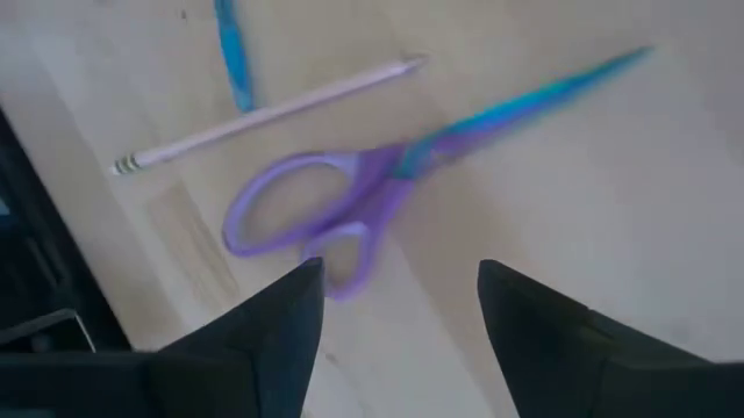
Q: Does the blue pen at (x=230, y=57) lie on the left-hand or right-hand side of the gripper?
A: left
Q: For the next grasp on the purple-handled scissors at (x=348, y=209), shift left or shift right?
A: left
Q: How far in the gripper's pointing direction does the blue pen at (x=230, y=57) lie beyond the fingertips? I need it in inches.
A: 4.2 in
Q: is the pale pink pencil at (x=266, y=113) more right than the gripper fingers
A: nope
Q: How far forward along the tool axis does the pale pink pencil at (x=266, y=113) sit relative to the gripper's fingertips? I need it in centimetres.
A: 9.7 cm
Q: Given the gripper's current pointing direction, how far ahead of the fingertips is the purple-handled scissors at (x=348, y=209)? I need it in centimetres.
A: 7.5 cm
